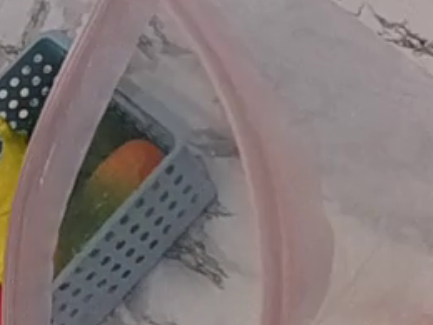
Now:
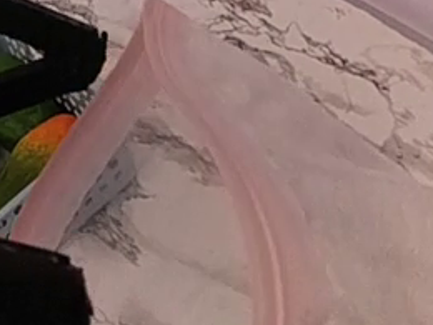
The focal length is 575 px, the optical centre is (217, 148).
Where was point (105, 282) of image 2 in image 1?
[194, 310]
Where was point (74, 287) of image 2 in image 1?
on the gripper
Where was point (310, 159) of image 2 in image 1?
[394, 159]
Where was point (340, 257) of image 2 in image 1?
[430, 268]
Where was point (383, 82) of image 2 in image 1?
out of view
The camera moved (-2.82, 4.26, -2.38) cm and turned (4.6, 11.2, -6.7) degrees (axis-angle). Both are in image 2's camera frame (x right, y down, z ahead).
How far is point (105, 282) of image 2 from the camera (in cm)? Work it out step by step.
Same point in image 1: (194, 310)
Lens distortion: small
With the camera's turn undone = (194, 310) rotated by (-4.6, -11.2, 6.7) degrees = (54, 356)
Disparity in y = 356 − 282 = 74 px
Pixels from centre = 356 − 148 = 208 px
Depth = (focal length × move down − pixels from centre × move ahead) ÷ disparity = (575 × 4.26 − 208 × (-2.38)) ÷ 74 = (2449.5 − (-495.04)) ÷ 74 = 2944.54 ÷ 74 = 39.8 cm
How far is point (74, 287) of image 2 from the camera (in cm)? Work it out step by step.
Same point in image 1: it moves with the camera, so can't triangulate
Depth ≈ 7.2 cm
